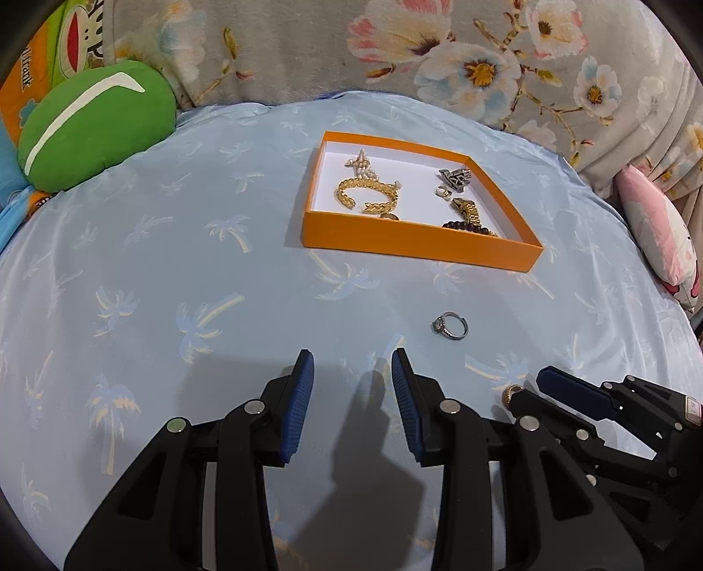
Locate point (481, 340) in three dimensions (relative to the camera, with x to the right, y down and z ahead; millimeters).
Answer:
(85, 36, 160)

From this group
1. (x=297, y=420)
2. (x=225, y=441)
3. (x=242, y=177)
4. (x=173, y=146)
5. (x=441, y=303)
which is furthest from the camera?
(x=173, y=146)

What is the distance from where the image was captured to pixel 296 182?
262 mm

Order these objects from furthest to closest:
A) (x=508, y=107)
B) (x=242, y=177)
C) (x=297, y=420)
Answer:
(x=508, y=107)
(x=242, y=177)
(x=297, y=420)

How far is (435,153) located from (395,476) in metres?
0.365

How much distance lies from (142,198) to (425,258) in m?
0.299

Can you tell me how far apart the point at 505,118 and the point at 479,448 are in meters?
0.638

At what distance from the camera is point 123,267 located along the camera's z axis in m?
0.156

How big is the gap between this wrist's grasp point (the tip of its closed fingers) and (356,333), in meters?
0.023

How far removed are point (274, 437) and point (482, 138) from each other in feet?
1.745

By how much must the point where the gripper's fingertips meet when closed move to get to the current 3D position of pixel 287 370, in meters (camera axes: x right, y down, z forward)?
(-0.033, 0.009, 0.000)

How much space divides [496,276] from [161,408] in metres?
0.254

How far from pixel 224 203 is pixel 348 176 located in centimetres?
13.8

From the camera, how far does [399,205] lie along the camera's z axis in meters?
0.256

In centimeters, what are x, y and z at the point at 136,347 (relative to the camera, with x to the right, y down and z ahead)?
(-12.8, 3.7, 11.9)

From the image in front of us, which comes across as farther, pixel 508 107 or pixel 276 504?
pixel 508 107

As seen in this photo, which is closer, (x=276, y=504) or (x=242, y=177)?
(x=276, y=504)

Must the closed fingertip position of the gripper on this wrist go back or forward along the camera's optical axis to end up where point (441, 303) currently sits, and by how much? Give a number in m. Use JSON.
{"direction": "forward", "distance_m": 0.046}

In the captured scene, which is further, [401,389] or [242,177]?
[242,177]

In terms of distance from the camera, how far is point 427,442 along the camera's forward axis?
0.066 meters

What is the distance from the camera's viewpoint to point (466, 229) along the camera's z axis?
0.246 metres

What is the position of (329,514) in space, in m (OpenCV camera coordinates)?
(-0.010, 0.099, 0.085)

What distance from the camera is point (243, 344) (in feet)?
0.448

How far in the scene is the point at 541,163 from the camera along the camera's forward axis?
1.337ft

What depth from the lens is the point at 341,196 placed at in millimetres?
242

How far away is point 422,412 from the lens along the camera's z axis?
76 mm

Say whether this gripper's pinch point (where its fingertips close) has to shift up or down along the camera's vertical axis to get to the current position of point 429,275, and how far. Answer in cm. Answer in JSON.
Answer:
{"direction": "up", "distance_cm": 4.2}
